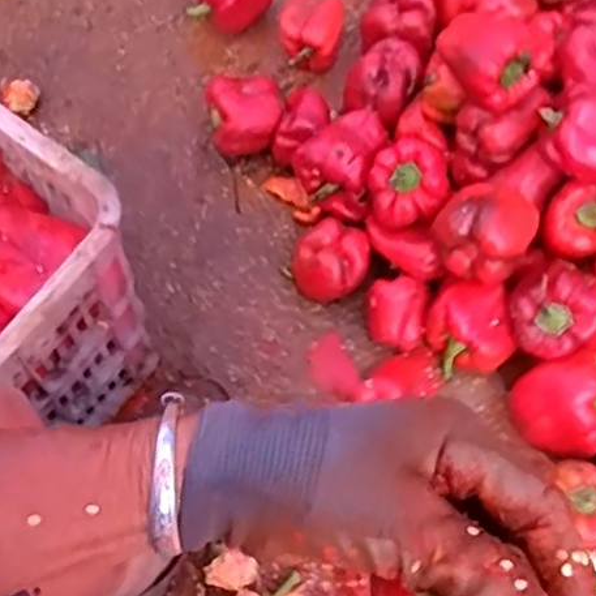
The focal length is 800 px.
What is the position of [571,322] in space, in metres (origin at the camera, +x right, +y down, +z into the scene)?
(0.256, 0.025, 0.772)

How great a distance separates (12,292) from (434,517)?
1.437ft

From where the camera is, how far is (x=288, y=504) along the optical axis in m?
0.263

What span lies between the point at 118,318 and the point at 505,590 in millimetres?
483

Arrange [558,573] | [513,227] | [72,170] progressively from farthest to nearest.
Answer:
[513,227] > [72,170] > [558,573]

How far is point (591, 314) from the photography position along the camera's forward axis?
776 mm

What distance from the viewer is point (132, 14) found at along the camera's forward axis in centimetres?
106.0

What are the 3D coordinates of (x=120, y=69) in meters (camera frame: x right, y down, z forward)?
(-0.221, -0.279, 1.028)

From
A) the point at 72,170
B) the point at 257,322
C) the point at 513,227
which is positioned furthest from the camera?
the point at 257,322

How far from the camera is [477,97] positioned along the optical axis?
0.802 meters

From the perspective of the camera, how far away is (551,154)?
79.9 centimetres

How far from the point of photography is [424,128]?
3.023ft

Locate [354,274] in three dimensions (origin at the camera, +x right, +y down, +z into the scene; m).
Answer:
(0.059, -0.023, 0.865)

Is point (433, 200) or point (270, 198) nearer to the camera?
point (433, 200)

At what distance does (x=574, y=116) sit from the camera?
0.774 metres

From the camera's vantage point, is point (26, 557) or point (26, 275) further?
point (26, 275)

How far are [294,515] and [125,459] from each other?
6.4 cm

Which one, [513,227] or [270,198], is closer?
[513,227]

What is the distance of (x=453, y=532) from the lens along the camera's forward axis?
0.260 meters

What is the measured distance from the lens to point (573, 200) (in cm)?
82.1

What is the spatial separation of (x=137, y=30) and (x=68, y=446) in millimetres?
873

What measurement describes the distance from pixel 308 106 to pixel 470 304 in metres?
0.287

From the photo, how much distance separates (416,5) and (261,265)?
343 millimetres
